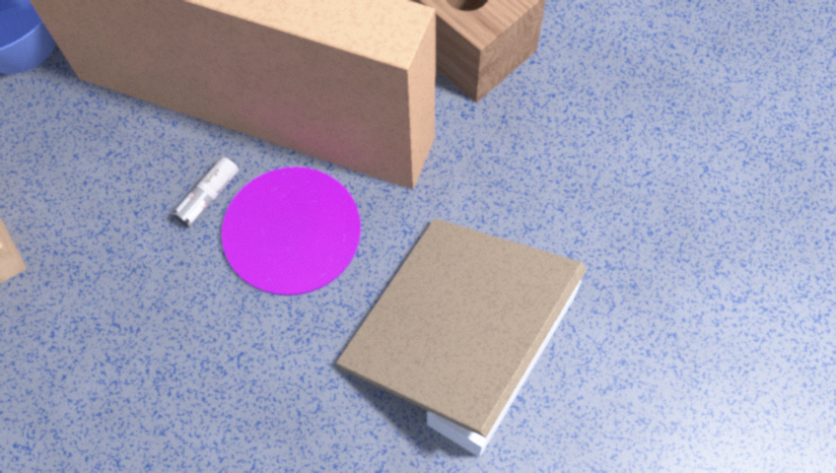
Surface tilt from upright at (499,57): 0 degrees
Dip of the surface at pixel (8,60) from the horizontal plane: 66 degrees
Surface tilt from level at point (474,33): 0 degrees
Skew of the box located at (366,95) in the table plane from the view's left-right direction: 21 degrees
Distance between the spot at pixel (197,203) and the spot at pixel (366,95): 147 mm
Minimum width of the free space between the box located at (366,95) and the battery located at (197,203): 25 mm
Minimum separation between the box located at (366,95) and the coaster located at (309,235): 10 mm
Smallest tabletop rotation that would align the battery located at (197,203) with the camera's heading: 37 degrees
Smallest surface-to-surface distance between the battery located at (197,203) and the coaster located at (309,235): 9 mm
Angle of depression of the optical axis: 67 degrees
